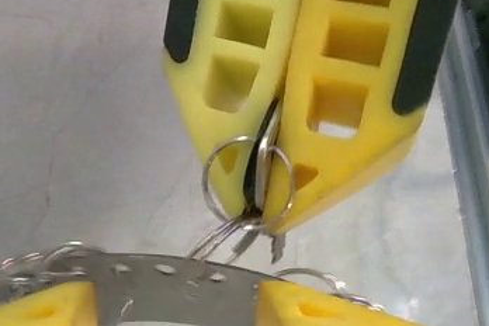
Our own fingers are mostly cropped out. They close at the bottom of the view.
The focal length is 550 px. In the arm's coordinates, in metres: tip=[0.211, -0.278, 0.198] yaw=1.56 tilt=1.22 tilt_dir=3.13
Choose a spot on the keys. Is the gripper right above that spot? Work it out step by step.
Keys: pixel (259, 173)
Where the gripper would land: below the picture
Offset right in the picture ~ 0.016 m
Offset up in the picture ~ 0.025 m
Picture right, in the arm's axes = (cos(yaw), sin(yaw)) = (cos(1.56), sin(1.56)) = (0.011, 1.000)
Picture up, in the arm's axes = (-sin(yaw), cos(yaw)) = (-1.000, 0.011)
Move = offset right * picture right + offset up * picture up = 0.016 * (0.011, 1.000) + 0.025 * (-1.000, 0.011) = (-0.025, 0.016) m
Goal = tip + move = (0.211, -0.278) + (-0.025, 0.016) = (0.186, -0.262) m
Distance to move = sqrt((-0.025)**2 + 0.016**2) = 0.030 m
Lined up (within 0.02 m)? 0.030 >= 0.02, so no
